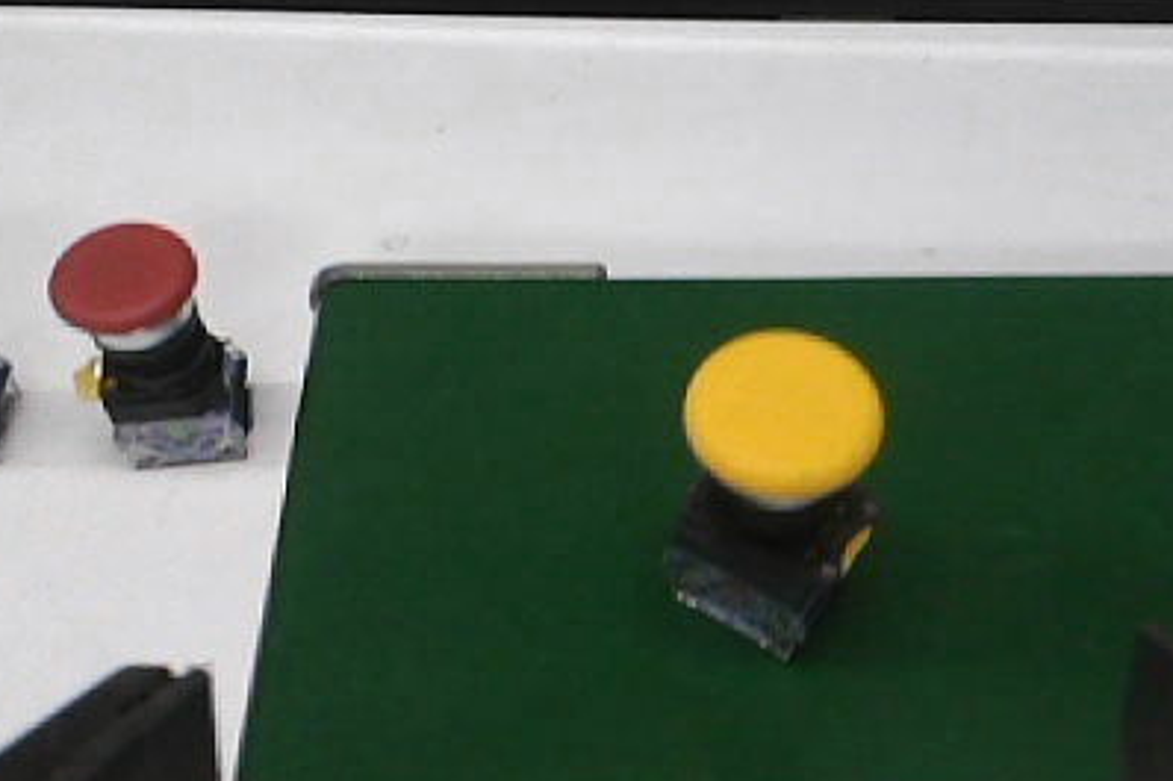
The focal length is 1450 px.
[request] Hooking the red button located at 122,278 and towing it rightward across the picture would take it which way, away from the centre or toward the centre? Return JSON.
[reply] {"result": "toward the centre"}
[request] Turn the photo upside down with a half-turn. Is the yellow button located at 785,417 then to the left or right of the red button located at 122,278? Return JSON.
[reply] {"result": "left"}
